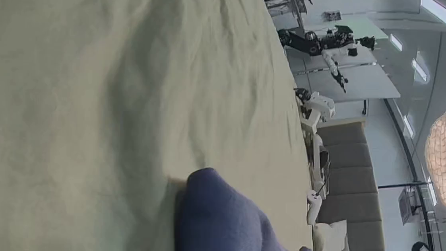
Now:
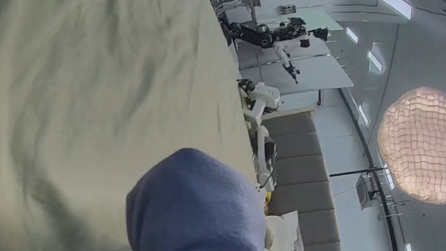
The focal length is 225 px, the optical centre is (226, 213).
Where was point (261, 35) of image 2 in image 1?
[309, 42]
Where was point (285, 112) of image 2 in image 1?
[337, 122]
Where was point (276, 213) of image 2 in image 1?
[326, 221]
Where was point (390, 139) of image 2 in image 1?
[437, 153]
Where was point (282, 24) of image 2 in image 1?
[330, 32]
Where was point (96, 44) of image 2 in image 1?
[224, 56]
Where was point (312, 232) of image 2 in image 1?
[359, 242]
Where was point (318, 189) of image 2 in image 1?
[368, 200]
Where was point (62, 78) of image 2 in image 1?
[212, 83]
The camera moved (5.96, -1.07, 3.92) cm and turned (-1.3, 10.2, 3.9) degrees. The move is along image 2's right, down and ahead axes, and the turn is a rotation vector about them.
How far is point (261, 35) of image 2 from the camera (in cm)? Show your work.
Match in image 1: (309, 42)
Lens distortion: too large to triangulate
Depth by eye ≈ 204.7 cm
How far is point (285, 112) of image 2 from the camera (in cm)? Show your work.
Match in image 1: (337, 122)
Lens distortion: too large to triangulate
Depth by eye ≈ 127.2 cm
